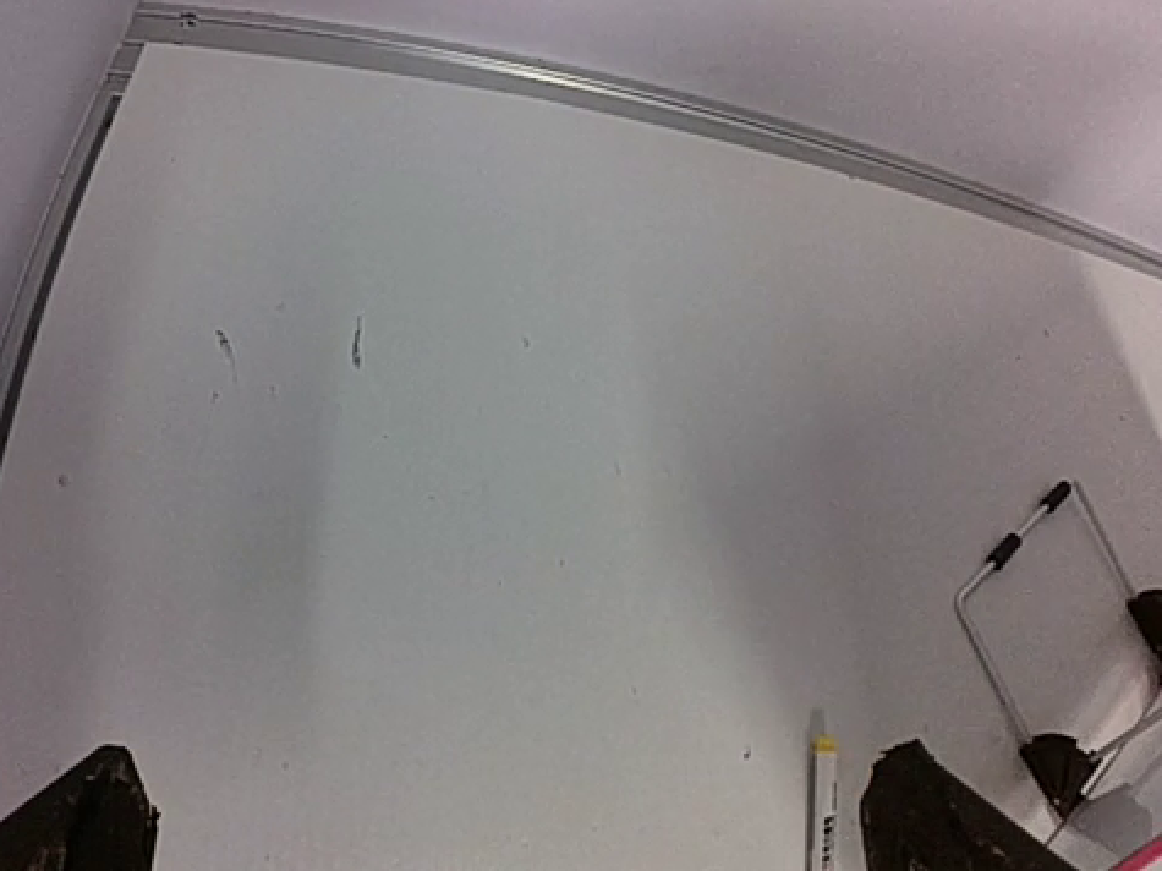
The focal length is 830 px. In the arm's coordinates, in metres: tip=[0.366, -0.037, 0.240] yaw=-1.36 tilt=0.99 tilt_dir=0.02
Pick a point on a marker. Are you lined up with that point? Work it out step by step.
Marker: at (825, 784)
Where the gripper would land if it went straight down: (348, 800)
Offset right in the image ≈ 0.218 m
Offset up in the image ≈ 0.001 m
Image right, in the arm's axes = (cos(yaw), sin(yaw)) = (cos(-1.36), sin(-1.36)) = (0.209, -0.978)
Image up, in the arm's axes = (-sin(yaw), cos(yaw)) = (0.978, 0.209)
Move = offset right × image right + offset up × image up = 0.218 × (0.209, -0.978) + 0.001 × (0.978, 0.209) = (0.047, -0.213) m
Goal = tip + move = (0.366, -0.037) + (0.047, -0.213) = (0.413, -0.250) m
Length of the move = √(0.047² + (-0.213)²) = 0.218 m
Lined up (within 0.02 m)? 0.218 ≥ 0.02, so no
